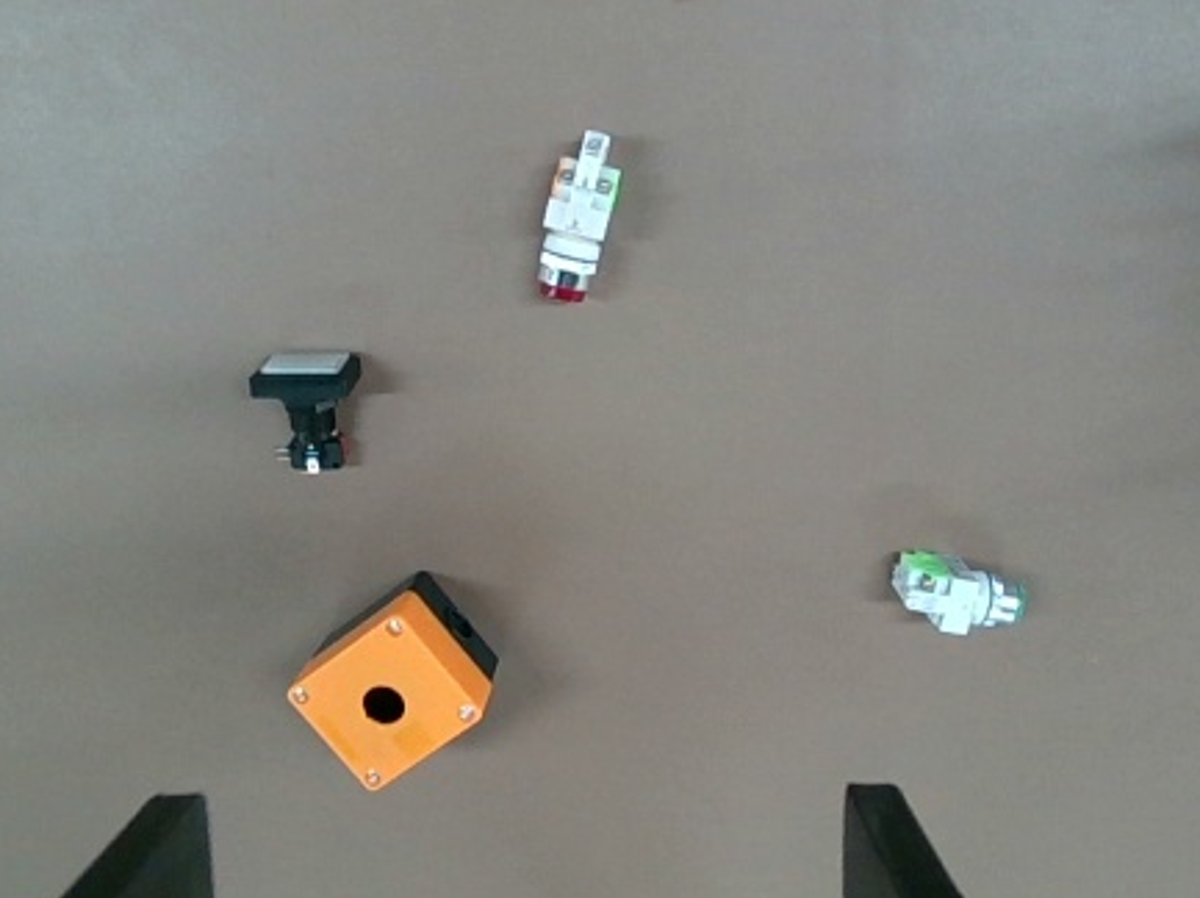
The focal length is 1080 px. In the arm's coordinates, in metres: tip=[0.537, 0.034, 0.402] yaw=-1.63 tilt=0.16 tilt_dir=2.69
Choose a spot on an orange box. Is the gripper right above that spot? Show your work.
Orange box: at (400, 680)
Going straight down, the gripper lands at: (630, 342)
Error right in the picture ~ -0.115 m
Error up in the picture ~ -0.161 m
Picture right, in the arm's axes = (cos(yaw), sin(yaw)) = (cos(-1.63), sin(-1.63)) = (-0.059, -0.998)
Picture up, in the arm's axes = (-sin(yaw), cos(yaw)) = (0.998, -0.059)
Move = error right * picture right + error up * picture up = -0.115 * (-0.059, -0.998) + (-0.161) * (0.998, -0.059) = (-0.154, 0.124) m
Goal = tip + move = (0.537, 0.034) + (-0.154, 0.124) = (0.383, 0.158) m
Distance to move = sqrt((-0.154)**2 + 0.124**2) = 0.198 m
Lined up (within 0.02 m)? 0.198 >= 0.02, so no
